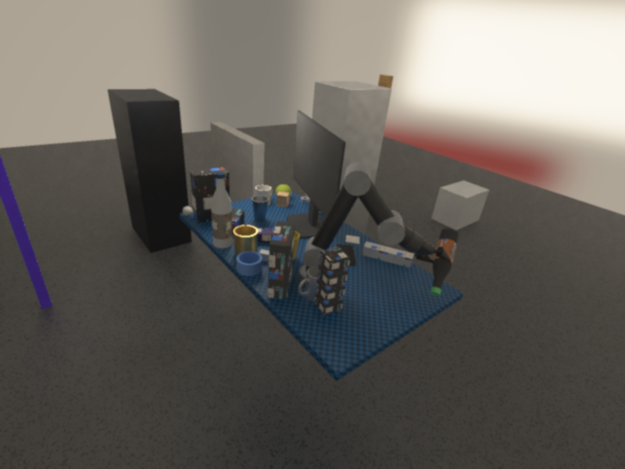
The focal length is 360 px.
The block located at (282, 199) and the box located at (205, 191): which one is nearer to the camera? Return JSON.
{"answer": "box"}
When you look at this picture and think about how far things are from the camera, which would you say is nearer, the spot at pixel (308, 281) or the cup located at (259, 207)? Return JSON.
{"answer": "spot at pixel (308, 281)"}
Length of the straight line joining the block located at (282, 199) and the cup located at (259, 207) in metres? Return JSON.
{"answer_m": 0.21}
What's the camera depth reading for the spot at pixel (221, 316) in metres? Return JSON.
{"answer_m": 2.13}
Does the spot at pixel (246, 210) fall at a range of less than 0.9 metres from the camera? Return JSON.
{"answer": false}
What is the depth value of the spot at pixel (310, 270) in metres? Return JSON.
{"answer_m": 1.20}
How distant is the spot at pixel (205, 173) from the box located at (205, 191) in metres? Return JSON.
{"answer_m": 0.08}
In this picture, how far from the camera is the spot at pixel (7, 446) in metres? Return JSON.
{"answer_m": 1.40}
